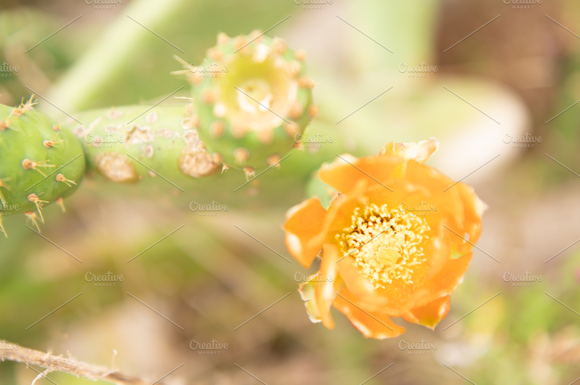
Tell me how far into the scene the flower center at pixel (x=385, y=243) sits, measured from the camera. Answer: 0.161m
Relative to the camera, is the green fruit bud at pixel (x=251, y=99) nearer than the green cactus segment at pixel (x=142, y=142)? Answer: Yep
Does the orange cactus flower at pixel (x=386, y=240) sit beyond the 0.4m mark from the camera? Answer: Nope
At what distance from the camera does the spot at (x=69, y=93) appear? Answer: 0.249m
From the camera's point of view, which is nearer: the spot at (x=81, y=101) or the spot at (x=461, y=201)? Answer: The spot at (x=461, y=201)
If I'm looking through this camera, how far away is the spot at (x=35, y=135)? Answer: 0.149m
